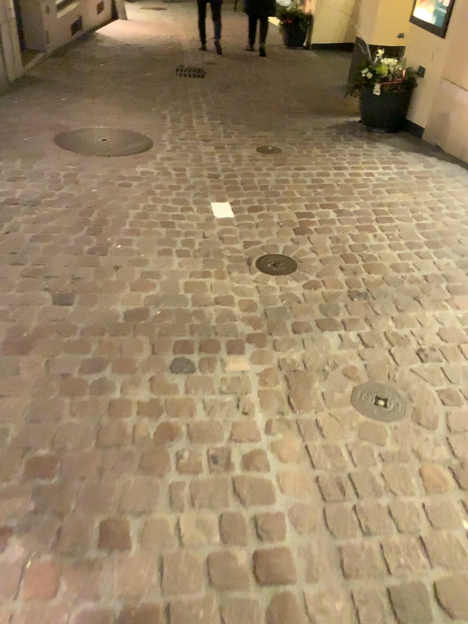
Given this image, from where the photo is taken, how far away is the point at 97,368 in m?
1.81

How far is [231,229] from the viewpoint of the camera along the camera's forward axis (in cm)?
280

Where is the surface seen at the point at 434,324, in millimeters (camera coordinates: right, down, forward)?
(832, 78, 2133)

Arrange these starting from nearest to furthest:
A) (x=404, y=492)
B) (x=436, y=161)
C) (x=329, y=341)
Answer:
(x=404, y=492) → (x=329, y=341) → (x=436, y=161)

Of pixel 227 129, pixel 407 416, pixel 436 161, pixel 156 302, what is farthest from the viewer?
pixel 227 129

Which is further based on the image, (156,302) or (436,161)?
(436,161)

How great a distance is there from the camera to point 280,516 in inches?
53.8

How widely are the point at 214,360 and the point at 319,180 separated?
2002 millimetres

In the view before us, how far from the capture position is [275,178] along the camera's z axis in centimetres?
348

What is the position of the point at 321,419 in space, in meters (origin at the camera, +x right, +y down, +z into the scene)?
(0.29, 0.37, 1.68)

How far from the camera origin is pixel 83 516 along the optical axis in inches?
52.2

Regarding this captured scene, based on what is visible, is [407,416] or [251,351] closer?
[407,416]

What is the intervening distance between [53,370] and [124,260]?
0.79 meters

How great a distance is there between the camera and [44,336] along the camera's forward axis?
6.34 ft

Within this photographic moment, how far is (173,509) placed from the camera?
4.47 feet

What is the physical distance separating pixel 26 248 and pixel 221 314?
40.9 inches

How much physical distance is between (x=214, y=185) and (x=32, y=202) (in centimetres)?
112

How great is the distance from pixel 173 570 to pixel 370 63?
4408 mm

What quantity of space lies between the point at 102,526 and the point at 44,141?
3.23 m

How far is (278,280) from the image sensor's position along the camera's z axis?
2.39m

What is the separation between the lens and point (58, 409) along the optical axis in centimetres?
163

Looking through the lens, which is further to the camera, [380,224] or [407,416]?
[380,224]

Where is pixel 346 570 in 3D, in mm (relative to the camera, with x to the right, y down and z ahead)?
(277, 648, 1260)
